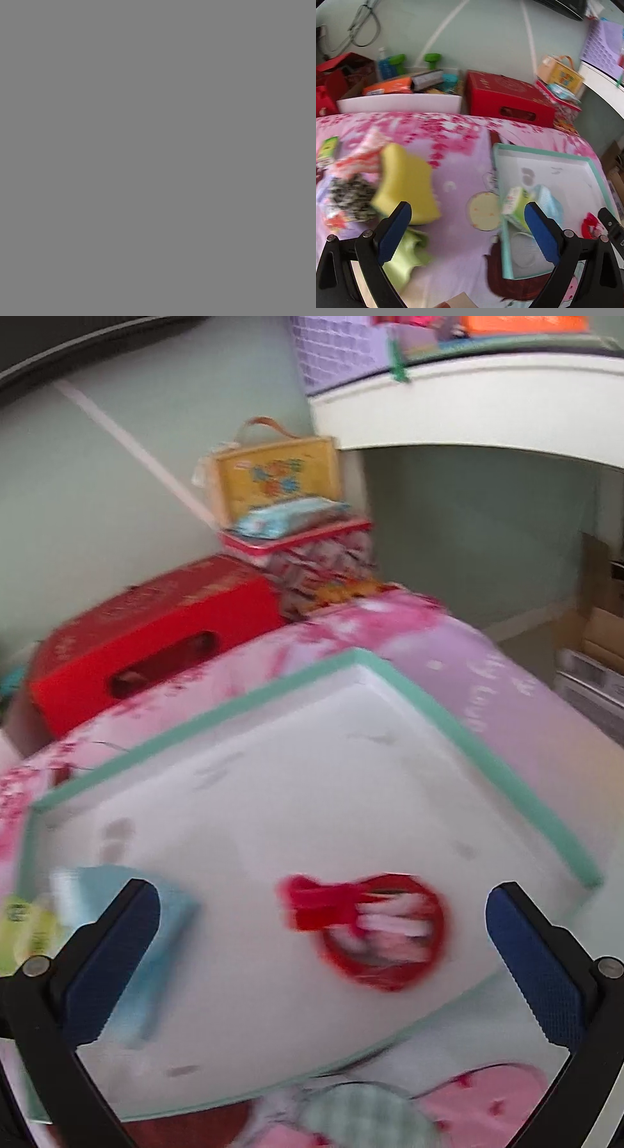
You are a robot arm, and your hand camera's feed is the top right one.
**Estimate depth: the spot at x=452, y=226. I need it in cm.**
about 18.5 cm

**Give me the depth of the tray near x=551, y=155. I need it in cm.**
about 29.6 cm

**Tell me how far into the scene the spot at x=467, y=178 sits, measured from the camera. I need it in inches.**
about 9.7 in

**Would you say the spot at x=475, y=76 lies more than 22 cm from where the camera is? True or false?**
true

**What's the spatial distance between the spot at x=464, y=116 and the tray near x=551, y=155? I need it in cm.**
about 23.4 cm

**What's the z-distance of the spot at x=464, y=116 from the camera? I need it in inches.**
about 14.7 in

